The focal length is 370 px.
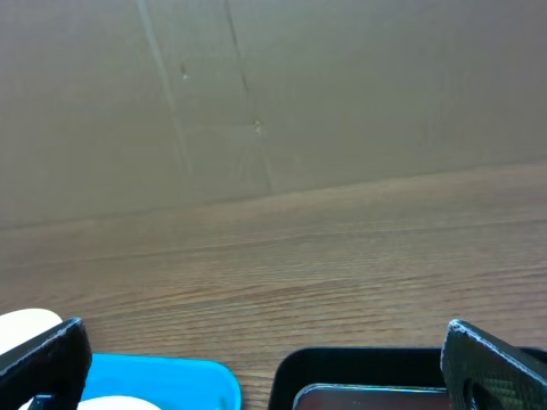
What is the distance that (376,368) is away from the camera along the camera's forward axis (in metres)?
0.26

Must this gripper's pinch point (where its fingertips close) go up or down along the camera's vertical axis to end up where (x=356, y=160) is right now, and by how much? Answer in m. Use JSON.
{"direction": "up", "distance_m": 0.109}

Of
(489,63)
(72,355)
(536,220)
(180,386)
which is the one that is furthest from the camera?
(489,63)

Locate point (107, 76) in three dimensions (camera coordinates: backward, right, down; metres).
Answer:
(-0.633, -0.289, -0.224)

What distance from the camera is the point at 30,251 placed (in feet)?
2.25

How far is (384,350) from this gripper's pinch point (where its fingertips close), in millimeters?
190

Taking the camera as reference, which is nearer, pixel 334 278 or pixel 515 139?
pixel 334 278

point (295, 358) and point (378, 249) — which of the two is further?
point (378, 249)

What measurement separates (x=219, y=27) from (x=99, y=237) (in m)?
0.42

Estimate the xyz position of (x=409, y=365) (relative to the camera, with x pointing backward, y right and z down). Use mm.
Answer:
(-255, 94, 110)

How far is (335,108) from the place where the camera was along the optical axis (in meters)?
0.58

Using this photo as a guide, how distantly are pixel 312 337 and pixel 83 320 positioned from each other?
29.0 cm

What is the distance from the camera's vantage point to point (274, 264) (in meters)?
0.47

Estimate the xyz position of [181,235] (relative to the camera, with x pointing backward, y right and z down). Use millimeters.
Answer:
(-600, -149, 49)

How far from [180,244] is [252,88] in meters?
0.27

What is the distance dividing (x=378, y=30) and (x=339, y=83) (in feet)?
0.30

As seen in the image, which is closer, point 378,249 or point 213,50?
point 378,249

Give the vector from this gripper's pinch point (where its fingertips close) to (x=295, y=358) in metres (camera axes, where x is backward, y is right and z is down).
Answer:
(-0.174, 0.019, 0.077)

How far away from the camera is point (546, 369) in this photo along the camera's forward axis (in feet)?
0.22

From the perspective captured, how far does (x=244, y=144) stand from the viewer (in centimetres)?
63.8

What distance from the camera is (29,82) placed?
0.67m

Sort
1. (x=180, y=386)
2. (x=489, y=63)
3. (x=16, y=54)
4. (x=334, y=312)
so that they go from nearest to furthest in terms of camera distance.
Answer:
1. (x=180, y=386)
2. (x=334, y=312)
3. (x=489, y=63)
4. (x=16, y=54)

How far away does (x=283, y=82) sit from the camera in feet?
1.91

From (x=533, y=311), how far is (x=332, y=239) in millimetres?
229

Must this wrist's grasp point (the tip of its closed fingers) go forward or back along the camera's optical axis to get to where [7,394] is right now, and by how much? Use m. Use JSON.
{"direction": "back", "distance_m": 0.029}

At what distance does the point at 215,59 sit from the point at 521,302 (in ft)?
1.69

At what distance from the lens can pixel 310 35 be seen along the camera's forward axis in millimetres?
545
